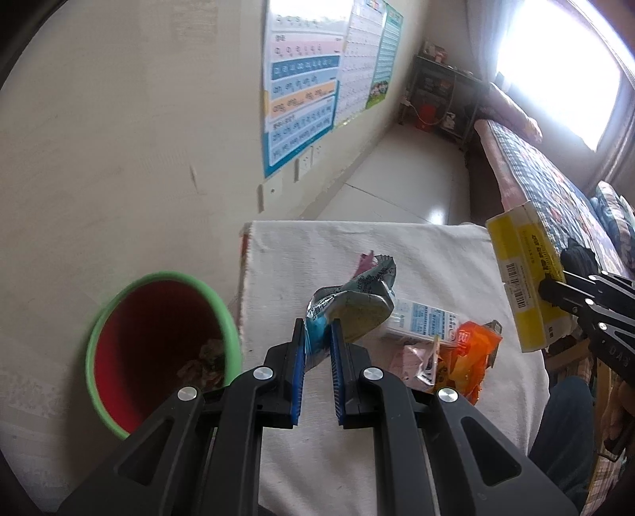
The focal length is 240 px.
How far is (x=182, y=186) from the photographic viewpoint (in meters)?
0.339

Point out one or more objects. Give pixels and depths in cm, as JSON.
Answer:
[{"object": "green-rimmed red bin", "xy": [159, 349], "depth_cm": 36.8}, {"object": "orange packet", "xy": [468, 357], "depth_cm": 24.6}, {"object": "table", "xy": [298, 254], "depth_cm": 37.5}]

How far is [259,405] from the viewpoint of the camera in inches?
2.54

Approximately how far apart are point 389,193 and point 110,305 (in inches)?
49.81

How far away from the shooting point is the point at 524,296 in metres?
0.143

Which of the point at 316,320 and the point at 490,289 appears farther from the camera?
the point at 490,289

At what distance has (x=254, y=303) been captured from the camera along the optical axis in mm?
319

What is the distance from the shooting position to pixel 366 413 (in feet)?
0.201

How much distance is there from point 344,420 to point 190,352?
45.4cm

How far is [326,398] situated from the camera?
0.860 ft

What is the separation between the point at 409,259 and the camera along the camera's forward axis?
1.294 feet

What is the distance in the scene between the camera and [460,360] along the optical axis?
254 millimetres

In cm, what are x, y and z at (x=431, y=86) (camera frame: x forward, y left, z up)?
(162.2, -105.8, 168.3)

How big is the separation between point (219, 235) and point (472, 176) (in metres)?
1.617

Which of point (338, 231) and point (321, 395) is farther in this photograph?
point (338, 231)

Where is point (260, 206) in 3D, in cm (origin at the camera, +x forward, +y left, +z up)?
(60.8, 15.1, 15.7)

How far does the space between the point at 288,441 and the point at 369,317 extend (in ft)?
0.682

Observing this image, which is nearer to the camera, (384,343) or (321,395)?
(321,395)
